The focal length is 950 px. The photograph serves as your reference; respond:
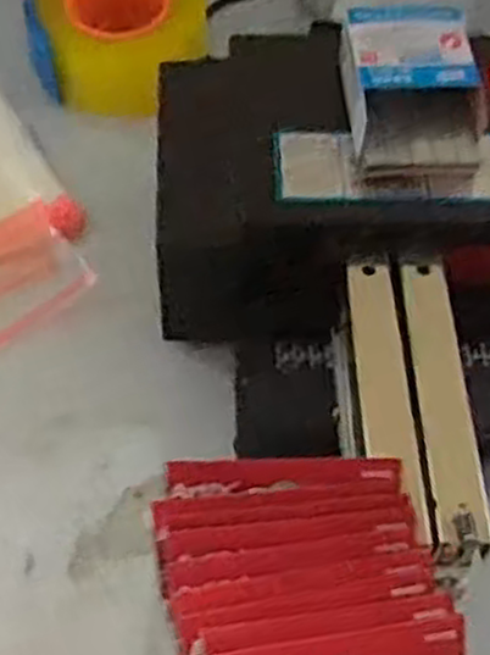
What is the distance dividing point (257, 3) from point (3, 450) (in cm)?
45.3

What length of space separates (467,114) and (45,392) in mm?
297

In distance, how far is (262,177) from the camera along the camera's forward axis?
57.0cm

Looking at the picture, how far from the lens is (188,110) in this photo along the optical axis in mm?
588

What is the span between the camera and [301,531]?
37.1 cm

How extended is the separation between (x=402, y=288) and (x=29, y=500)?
0.249m

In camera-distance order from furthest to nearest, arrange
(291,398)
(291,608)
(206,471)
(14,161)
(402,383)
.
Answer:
(14,161) → (291,398) → (402,383) → (206,471) → (291,608)

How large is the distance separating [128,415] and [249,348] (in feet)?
0.288

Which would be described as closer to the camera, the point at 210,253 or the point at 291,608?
the point at 291,608

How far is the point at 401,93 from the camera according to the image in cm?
56.5

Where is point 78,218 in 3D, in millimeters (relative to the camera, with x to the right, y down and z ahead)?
(-115, -73, 676)

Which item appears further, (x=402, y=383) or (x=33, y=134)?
(x=33, y=134)

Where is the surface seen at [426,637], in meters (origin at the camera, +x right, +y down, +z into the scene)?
(0.069, 0.117, 0.349)

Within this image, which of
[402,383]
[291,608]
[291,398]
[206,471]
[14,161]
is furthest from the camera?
[14,161]

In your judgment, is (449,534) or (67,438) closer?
(449,534)

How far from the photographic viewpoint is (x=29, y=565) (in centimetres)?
53.8

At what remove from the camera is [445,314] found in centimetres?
52.1

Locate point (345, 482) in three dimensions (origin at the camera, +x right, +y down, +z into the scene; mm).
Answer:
(41, 64, 386)

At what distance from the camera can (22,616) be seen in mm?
521

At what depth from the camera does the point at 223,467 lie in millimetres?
395

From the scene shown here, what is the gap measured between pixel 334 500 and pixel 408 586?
46mm

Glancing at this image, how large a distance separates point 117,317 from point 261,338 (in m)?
0.105

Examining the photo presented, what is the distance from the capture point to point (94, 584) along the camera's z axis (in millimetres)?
531
